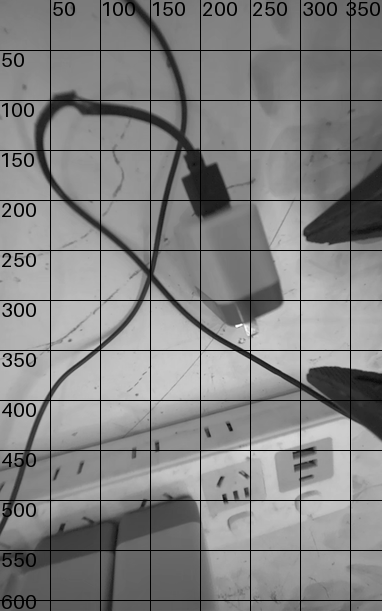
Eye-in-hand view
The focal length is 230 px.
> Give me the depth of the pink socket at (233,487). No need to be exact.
About 13 cm.
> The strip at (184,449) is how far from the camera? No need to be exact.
About 13 cm.
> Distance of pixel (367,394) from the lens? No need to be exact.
About 7 cm.
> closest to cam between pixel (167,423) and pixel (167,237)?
Pixel (167,237).
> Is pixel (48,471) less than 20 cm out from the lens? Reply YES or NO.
YES.
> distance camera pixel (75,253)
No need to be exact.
About 11 cm.
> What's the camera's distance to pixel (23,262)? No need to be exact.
About 11 cm.
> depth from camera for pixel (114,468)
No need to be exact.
About 13 cm.
